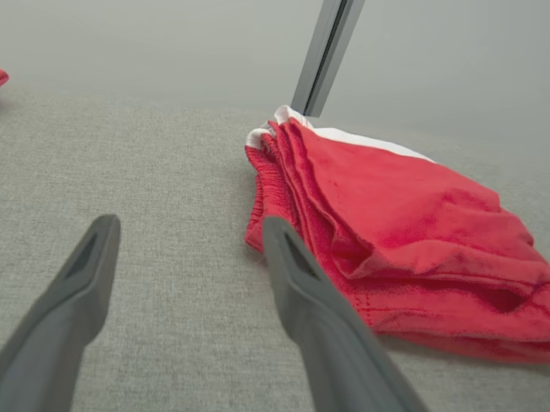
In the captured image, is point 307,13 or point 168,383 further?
point 307,13

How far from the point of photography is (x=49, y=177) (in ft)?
0.73

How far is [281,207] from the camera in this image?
0.709ft

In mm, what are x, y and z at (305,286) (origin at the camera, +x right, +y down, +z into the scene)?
(6, 17, 84)

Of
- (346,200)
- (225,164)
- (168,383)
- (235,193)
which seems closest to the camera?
(168,383)

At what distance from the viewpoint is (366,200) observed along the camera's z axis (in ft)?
0.74

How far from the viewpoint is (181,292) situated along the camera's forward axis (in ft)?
0.60

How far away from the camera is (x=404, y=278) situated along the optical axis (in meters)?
0.18

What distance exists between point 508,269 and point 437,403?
6.7 cm

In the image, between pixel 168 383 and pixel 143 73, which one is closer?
pixel 168 383

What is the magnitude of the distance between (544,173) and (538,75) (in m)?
0.45

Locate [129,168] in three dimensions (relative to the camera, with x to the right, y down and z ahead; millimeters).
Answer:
(-100, -26, 252)

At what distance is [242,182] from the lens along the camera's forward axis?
27.2 centimetres

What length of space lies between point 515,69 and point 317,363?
2.831 ft

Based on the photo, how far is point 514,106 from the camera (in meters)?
0.82

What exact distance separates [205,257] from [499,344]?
145mm

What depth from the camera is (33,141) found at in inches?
9.90

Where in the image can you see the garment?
(405,242)
